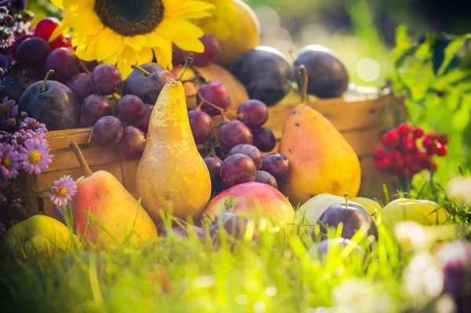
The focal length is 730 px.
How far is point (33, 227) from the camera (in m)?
0.58
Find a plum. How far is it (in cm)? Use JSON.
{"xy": [264, 74], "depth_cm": 78.2}
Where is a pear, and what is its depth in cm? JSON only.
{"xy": [172, 160], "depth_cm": 61.3}
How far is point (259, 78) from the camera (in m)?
0.78
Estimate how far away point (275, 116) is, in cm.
78.4
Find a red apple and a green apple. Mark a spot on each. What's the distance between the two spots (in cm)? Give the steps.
Red apple: pixel (253, 204), depth ≈ 61.4 cm
Green apple: pixel (413, 212), depth ≈ 61.1 cm
Offset across the image ≈ 13.4 cm
Depth offset = 61.4 - 61.1 = 0.3 cm
Distance = sqrt(offset across the image^2 + depth offset^2) = sqrt(13.4^2 + 0.3^2) = 13.4 cm
